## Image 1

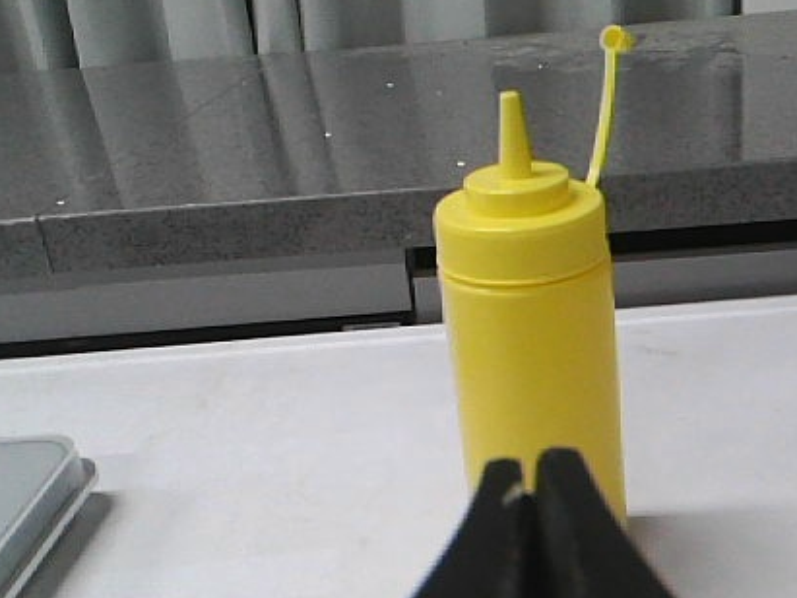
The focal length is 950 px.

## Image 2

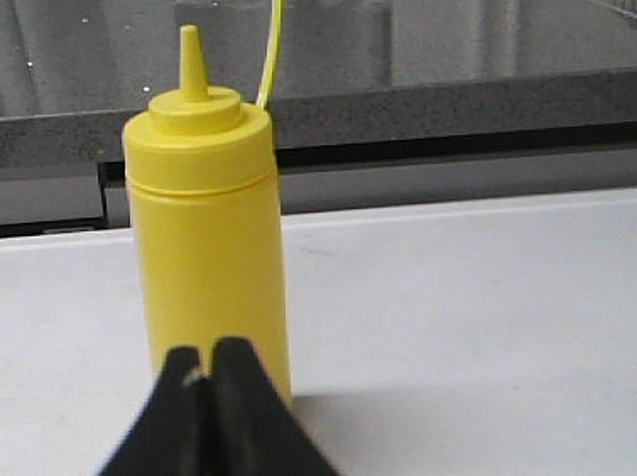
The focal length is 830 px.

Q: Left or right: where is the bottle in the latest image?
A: Left
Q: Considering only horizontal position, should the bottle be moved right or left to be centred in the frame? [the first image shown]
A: Left
